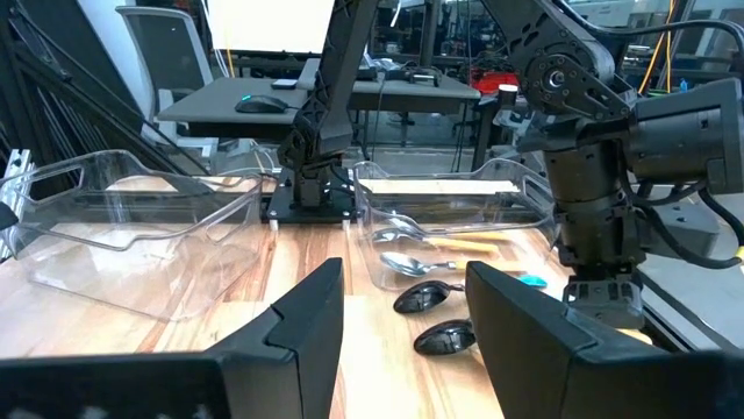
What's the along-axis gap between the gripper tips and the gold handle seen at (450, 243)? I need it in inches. It's 14.8in.
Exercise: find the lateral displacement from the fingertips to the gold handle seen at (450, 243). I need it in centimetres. Roughly 8.7cm right for the gold handle seen at (450, 243).
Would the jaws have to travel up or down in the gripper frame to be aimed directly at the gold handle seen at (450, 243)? For pointing at the gold handle seen at (450, 243), the required vertical shift in the gripper frame is down.
